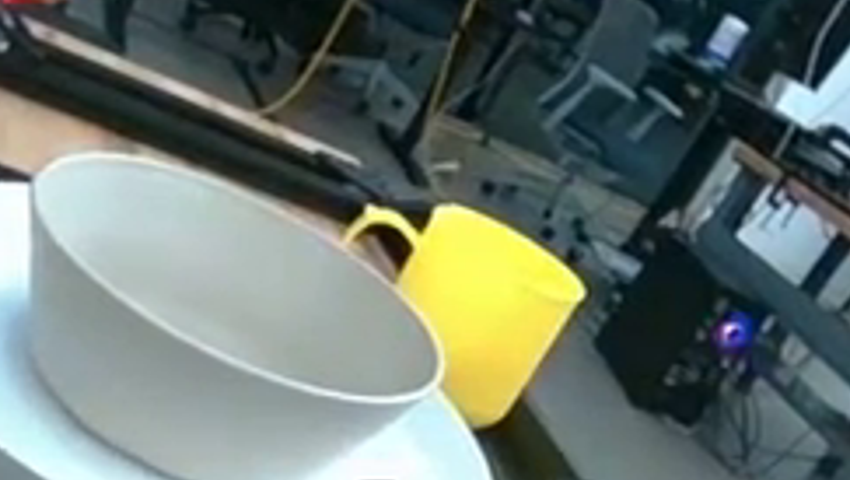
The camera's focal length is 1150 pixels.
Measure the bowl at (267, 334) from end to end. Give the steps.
Physical span ≈ 13.3 cm
Opposite edges: (33, 246), (386, 423)
Apparent span = √((386 − 33)² + (423 − 246)²) = 395 px
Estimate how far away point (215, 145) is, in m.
0.771
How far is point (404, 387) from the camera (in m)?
0.443
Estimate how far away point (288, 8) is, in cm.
422.5
